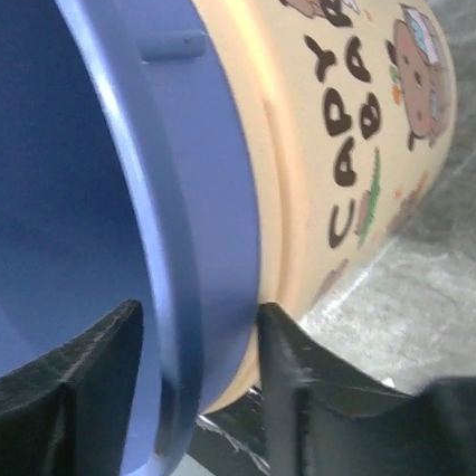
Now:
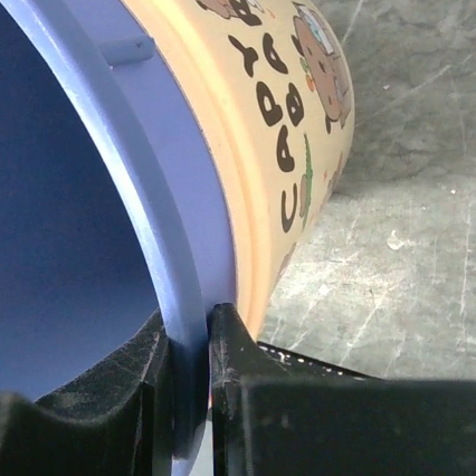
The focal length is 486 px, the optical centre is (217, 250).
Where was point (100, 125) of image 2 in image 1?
moved
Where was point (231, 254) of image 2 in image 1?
moved
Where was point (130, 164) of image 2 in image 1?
moved
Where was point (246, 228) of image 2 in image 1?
moved
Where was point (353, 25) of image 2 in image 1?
out of view
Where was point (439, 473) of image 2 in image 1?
on the gripper
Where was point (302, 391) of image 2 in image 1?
on the gripper
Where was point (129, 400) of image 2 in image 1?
on the gripper
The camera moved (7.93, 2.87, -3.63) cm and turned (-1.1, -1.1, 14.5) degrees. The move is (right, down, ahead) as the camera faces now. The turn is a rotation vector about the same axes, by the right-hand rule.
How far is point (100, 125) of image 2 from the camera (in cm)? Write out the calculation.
Match in image 1: it moved, so can't triangulate
Depth ~ 9.4 cm
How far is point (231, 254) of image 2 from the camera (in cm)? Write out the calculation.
Match in image 1: it moved, so can't triangulate
Depth ~ 13.4 cm
